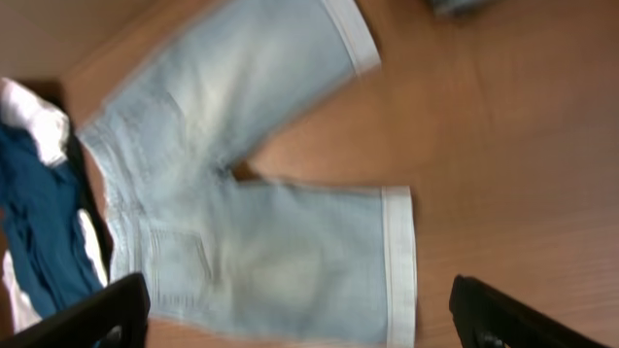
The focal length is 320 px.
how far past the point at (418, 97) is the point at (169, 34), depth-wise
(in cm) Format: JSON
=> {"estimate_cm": 14.8}
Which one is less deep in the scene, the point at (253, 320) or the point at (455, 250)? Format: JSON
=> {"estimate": "point at (455, 250)"}
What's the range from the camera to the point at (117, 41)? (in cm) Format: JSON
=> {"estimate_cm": 54.9}
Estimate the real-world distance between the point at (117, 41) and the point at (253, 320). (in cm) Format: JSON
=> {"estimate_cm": 52.9}
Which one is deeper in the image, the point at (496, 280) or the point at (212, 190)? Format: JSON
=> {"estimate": "point at (212, 190)"}
